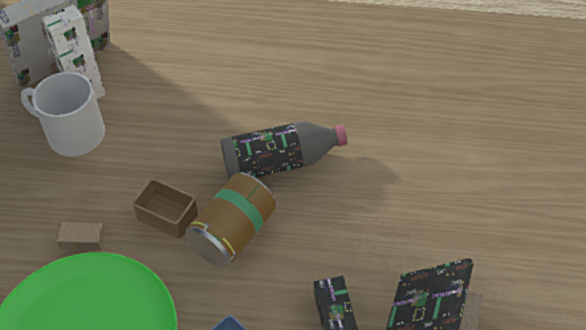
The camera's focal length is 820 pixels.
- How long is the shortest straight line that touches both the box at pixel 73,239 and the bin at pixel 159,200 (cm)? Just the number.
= 4.6
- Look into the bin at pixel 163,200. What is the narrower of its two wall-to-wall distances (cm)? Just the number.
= 4.5
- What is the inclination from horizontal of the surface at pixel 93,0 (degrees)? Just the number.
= 70
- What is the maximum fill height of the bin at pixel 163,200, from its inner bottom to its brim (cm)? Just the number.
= 3.4
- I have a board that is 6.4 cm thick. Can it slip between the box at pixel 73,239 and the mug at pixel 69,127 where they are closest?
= Yes
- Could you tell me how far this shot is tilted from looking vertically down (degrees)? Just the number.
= 36
